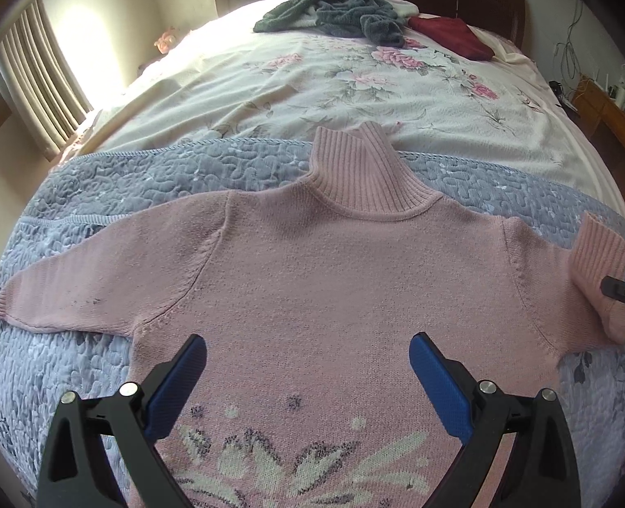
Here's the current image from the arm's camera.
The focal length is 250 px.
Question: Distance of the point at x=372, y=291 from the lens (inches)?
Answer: Roughly 9.3 inches.

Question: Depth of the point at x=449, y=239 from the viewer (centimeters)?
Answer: Roughly 25.7 centimeters.

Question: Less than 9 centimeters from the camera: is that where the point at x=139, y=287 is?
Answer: No.

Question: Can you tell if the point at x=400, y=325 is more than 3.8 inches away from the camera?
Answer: Yes.

